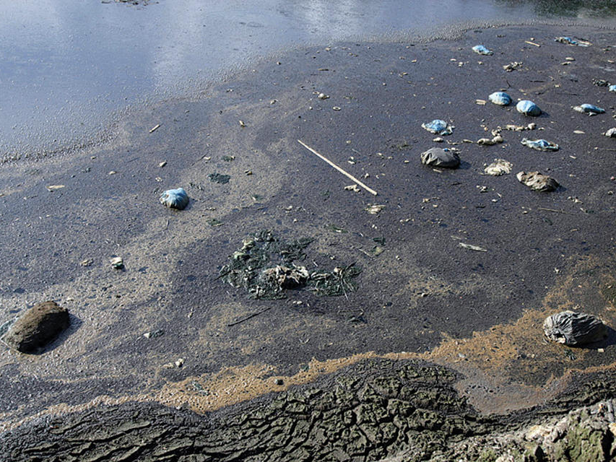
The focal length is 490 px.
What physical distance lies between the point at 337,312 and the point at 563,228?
7.76ft

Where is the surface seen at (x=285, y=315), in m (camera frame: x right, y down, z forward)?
(-0.16, 0.60, 3.44)

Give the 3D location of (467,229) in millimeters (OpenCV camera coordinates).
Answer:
(1415, -9, 4331)

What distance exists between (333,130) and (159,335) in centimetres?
342

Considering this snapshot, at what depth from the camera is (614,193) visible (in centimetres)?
491

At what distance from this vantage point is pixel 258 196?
4.63m

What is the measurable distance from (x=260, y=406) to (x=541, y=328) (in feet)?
6.73

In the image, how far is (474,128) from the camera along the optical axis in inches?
234

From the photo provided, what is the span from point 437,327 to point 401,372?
525mm

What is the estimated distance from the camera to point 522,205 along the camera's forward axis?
4677mm

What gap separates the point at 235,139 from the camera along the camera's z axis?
554 cm

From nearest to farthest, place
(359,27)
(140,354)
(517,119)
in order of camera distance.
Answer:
(140,354) → (517,119) → (359,27)

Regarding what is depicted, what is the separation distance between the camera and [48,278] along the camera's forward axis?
362 cm

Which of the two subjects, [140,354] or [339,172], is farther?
[339,172]

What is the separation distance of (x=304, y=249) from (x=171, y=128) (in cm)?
263

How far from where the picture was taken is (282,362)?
3119mm

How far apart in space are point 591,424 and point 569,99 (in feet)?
18.6

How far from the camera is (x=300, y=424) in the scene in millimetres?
2691

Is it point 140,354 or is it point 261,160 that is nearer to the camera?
point 140,354

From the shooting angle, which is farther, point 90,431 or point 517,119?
point 517,119

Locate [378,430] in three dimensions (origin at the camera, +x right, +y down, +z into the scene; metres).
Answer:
(0.38, 1.09, 2.65)

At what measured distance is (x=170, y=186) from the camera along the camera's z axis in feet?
15.4

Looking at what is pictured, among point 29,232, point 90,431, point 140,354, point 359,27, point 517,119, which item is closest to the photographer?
point 90,431
